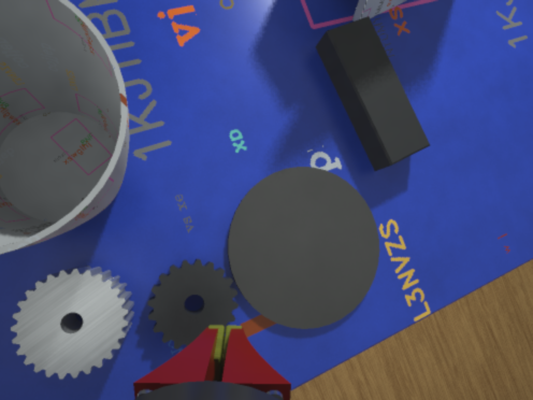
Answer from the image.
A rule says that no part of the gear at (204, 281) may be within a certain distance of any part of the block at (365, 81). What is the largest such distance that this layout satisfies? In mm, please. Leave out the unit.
122
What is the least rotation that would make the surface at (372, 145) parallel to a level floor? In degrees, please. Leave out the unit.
90
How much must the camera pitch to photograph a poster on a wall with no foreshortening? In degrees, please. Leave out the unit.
74
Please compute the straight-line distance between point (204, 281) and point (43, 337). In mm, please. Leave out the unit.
78
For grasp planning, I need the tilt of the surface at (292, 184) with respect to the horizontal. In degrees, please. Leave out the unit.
0
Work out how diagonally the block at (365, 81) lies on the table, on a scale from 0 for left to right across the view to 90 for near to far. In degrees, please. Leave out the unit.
63
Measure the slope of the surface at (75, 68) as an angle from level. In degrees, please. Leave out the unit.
80
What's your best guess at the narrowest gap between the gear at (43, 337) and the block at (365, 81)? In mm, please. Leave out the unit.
173
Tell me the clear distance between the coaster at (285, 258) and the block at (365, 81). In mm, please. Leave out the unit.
21
